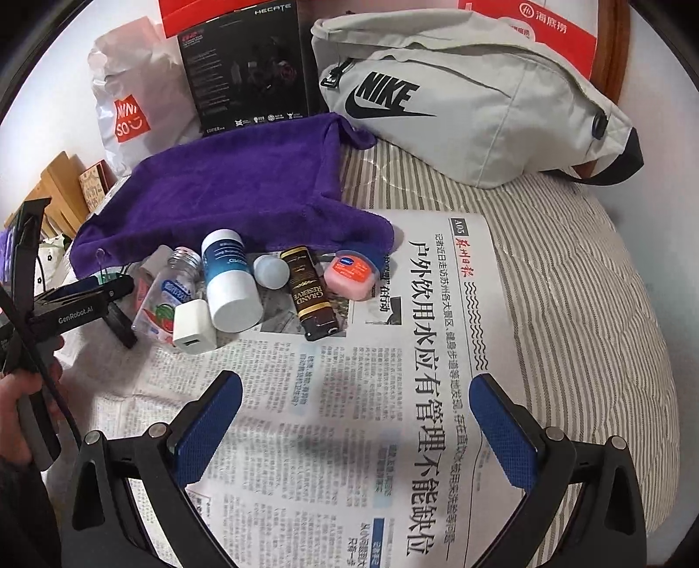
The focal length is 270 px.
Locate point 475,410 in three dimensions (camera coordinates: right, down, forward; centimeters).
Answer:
(5.0, 4.7, 9.7)

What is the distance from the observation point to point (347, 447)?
0.13 metres

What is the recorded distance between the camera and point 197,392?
150 mm

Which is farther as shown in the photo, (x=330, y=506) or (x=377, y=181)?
(x=377, y=181)

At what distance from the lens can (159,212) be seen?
0.855ft

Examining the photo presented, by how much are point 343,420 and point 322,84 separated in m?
0.42

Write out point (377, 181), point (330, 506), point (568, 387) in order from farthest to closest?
point (377, 181)
point (568, 387)
point (330, 506)

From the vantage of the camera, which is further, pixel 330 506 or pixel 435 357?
pixel 435 357

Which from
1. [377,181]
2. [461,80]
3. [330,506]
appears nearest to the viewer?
[330,506]

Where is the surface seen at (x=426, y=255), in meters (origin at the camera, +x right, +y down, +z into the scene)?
(0.054, -0.032, 0.199)

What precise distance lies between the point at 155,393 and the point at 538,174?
500mm

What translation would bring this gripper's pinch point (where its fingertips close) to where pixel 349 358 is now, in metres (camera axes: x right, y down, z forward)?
(-0.005, 0.002, 0.035)

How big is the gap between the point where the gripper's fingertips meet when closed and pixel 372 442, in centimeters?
4.3

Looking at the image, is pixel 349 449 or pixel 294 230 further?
pixel 294 230

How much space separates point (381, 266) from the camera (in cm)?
18.3

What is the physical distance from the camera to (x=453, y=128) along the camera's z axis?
0.22 m

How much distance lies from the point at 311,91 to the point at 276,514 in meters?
0.51

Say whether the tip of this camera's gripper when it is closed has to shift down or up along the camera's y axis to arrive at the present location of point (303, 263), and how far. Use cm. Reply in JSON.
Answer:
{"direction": "up", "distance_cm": 6.2}

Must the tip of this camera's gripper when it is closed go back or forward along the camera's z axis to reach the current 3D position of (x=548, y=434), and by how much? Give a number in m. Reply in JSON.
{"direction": "back", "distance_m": 0.070}

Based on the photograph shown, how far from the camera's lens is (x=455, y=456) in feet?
0.41

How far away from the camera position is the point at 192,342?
0.16m

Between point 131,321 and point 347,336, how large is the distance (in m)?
0.19

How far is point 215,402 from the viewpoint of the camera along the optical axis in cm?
8.2

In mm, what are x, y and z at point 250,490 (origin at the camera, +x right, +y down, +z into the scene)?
(-60, 111, 116)

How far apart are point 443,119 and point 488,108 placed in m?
0.05

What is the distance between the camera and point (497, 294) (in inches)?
7.10

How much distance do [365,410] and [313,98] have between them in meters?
0.45
